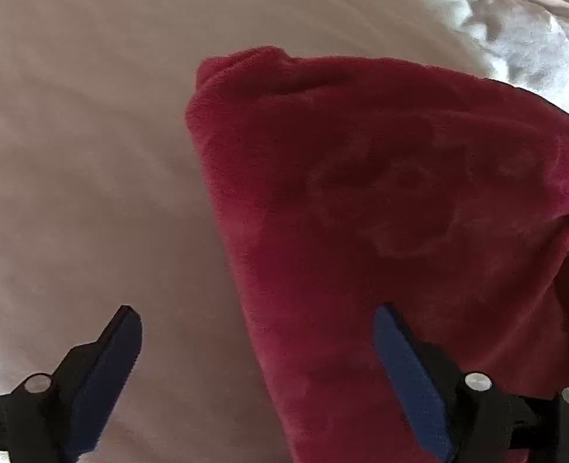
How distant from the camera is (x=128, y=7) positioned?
0.255 meters

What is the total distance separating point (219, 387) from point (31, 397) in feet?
0.523

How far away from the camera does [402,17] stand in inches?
12.74

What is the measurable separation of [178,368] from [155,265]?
6.6cm

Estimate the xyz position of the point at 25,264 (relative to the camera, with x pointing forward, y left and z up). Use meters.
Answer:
(0.195, 0.169, -0.024)

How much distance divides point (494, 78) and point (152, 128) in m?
0.352

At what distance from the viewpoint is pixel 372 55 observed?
296 mm

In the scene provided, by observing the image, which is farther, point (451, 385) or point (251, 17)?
point (251, 17)

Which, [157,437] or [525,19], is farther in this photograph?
[525,19]

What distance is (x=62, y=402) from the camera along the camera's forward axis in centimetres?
6.4

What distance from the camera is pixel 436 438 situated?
0.068m

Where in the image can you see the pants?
(392,248)

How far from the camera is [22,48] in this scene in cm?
22.3

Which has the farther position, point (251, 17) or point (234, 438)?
point (251, 17)

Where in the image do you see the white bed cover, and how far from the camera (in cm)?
(38, 128), 21.2 cm

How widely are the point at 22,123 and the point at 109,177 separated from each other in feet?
0.298

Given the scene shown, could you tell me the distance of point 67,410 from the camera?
0.062 meters

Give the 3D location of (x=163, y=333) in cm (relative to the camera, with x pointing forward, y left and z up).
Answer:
(20.8, 7.3, -6.3)

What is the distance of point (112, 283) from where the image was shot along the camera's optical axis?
20.7 centimetres
